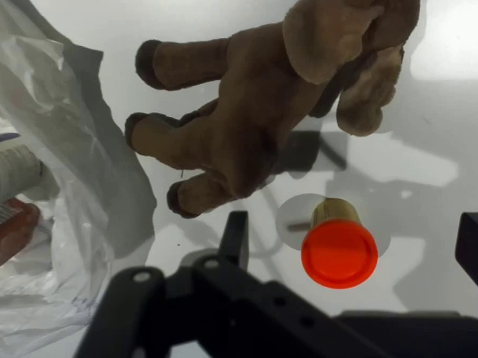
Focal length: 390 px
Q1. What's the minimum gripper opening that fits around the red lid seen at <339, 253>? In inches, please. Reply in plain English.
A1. The red lid seen at <339, 253> has a width of 2.0 in.

